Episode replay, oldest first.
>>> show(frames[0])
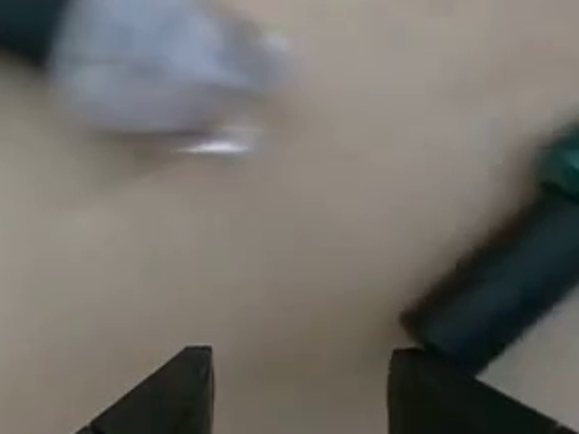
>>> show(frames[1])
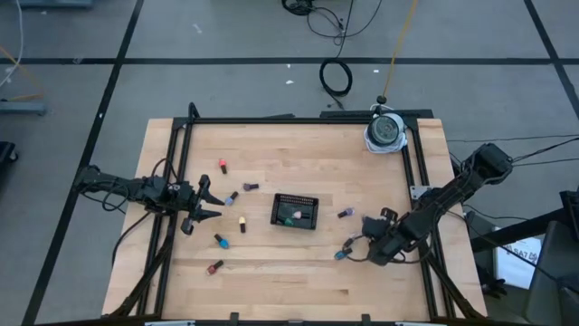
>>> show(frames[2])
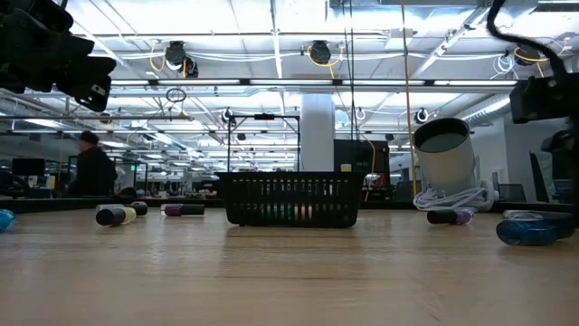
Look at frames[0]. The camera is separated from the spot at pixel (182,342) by eleven centimetres.
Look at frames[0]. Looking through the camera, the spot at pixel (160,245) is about eleven centimetres away.
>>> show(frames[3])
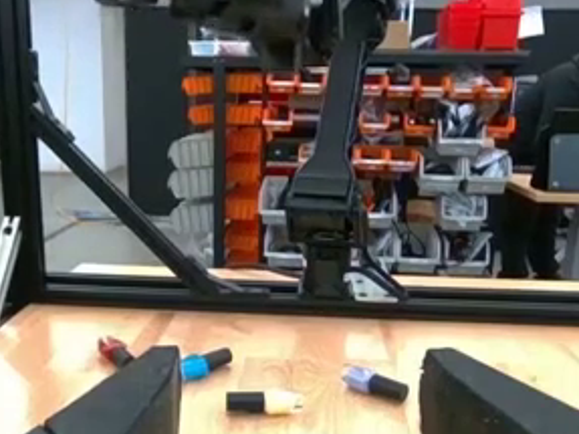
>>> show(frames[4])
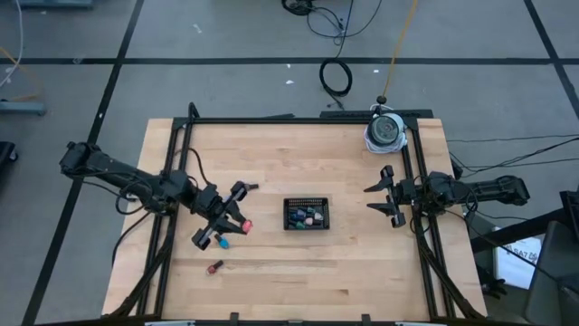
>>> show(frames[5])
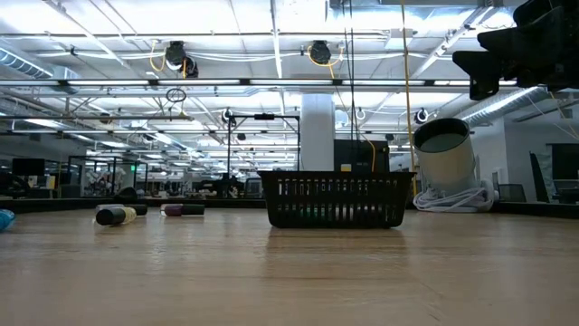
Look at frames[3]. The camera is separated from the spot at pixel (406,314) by seventy-six centimetres.
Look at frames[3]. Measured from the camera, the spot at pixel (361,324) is seventy-four centimetres away.
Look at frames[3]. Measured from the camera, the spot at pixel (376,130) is two hundred twenty-five centimetres away.
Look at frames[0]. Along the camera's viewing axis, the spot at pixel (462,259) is twelve centimetres out.
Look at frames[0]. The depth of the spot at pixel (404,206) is twelve centimetres.
